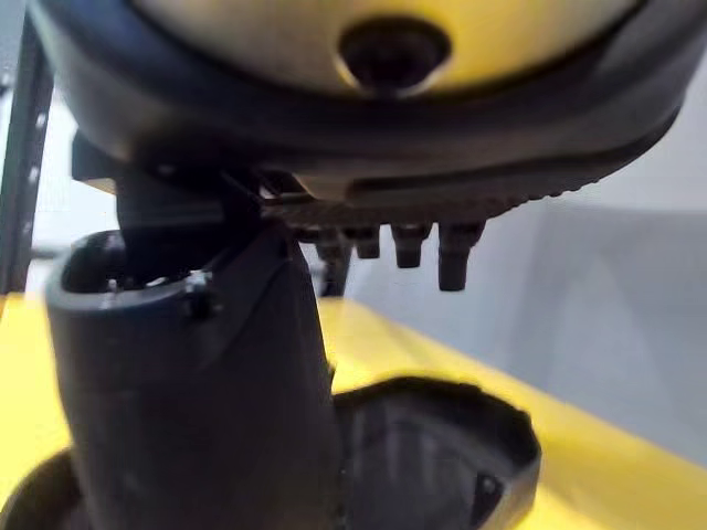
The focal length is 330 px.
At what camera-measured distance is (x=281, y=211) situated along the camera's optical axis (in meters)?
0.077

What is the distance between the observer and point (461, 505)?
0.614 feet

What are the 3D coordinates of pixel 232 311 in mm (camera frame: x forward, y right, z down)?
(55, -21, 7)

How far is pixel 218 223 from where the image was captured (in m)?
0.063

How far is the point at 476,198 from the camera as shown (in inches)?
2.75

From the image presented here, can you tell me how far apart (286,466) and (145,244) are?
5.1 cm

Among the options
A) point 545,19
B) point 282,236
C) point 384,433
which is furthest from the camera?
point 384,433

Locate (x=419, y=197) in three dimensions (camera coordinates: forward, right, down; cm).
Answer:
(6.9, 1.2, -1.5)

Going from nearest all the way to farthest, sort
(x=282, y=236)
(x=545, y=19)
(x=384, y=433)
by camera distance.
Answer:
(x=545, y=19) → (x=282, y=236) → (x=384, y=433)

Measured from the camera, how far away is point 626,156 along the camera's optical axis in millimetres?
61

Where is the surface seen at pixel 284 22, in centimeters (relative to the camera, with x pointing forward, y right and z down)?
(4.2, -1.0, -3.1)

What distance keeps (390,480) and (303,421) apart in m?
0.159

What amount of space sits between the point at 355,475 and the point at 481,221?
0.588 ft

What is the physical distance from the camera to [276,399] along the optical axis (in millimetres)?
63

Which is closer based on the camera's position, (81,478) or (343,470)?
(81,478)

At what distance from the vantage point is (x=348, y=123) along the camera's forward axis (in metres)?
0.052

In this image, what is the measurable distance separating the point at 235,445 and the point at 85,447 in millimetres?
23

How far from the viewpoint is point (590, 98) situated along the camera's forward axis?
0.048m

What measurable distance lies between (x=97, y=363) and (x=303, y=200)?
47 millimetres

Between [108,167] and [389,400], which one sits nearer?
[108,167]

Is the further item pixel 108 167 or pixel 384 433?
pixel 384 433

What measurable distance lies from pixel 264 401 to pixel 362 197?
0.144ft

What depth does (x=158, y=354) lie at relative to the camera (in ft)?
0.157
